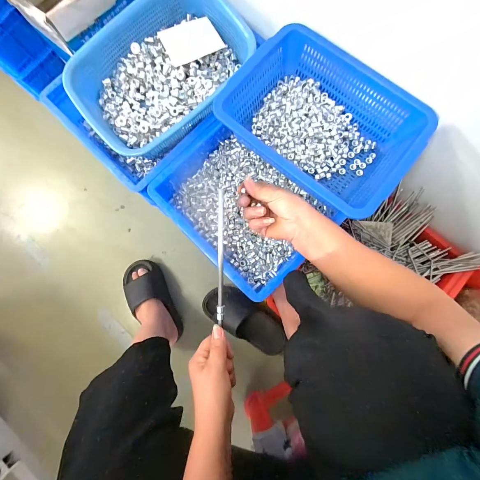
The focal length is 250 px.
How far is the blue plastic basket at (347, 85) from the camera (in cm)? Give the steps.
Edge pixels: (247, 59), (405, 174)
Real size ~ 34.6 cm
Apparent size = sqrt((405 - 247)**2 + (174 - 59)**2) = 195 px
Depth = focal length * real size / apparent size = 250 * 34.6 / 195 = 44.4 cm
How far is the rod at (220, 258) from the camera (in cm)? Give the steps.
Edge pixels: (220, 189), (220, 326)
Real size ~ 19.7 cm
Apparent size = 326 - 189 = 137 px
Depth = focal length * real size / apparent size = 250 * 19.7 / 137 = 35.9 cm
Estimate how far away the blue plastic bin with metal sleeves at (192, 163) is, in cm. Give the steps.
Edge pixels: (180, 152), (294, 269)
Real size ~ 32.6 cm
Apparent size = sqrt((294 - 180)**2 + (269 - 152)**2) = 163 px
Depth = focal length * real size / apparent size = 250 * 32.6 / 163 = 50.0 cm
